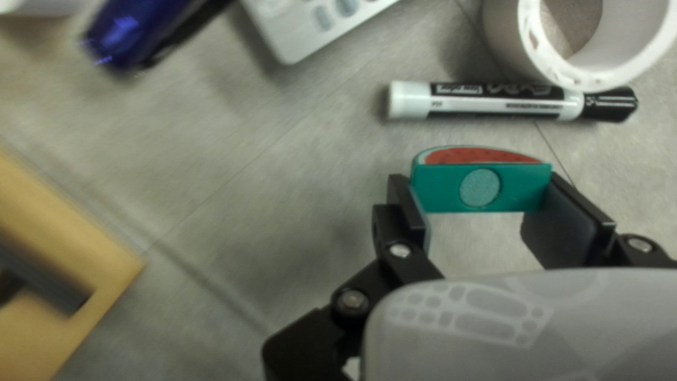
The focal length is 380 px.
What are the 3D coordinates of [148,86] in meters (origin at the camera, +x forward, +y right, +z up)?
(0.178, -0.088, 0.050)

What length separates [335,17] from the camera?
14.0 centimetres

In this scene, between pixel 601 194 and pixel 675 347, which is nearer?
pixel 675 347

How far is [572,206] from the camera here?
0.409 feet

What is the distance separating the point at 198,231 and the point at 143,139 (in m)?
0.056

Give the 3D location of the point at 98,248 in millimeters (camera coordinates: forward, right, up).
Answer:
(212, -132, -31)

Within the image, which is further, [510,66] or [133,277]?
[133,277]

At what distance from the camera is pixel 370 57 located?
0.171 metres

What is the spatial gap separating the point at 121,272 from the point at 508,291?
211mm

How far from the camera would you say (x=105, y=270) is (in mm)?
213

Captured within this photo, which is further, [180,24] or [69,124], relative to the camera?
[69,124]

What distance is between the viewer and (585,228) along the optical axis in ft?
0.381

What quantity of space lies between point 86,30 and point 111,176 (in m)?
0.075

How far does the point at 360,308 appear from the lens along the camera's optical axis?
0.325 ft

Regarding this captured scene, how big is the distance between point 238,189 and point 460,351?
0.507ft

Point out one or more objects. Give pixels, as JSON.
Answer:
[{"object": "thick white ring", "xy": [509, 42]}]

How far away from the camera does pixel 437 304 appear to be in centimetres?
7.6

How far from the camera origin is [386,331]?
0.073 metres
